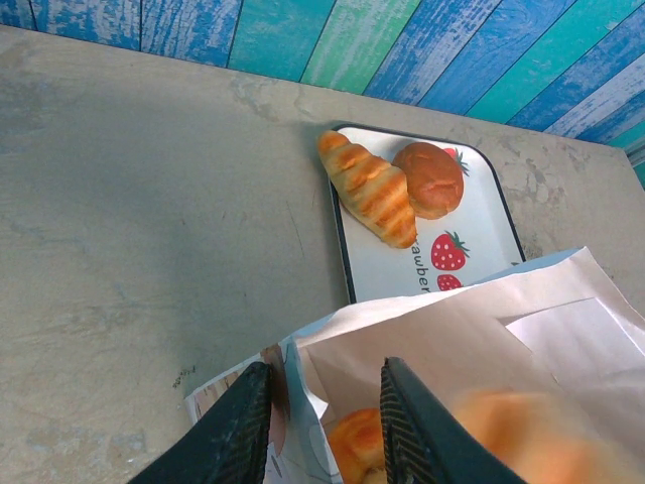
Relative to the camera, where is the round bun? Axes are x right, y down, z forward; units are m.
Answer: 0.117, -0.072, 0.446
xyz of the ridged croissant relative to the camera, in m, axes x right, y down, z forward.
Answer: 0.045, -0.056, 0.399
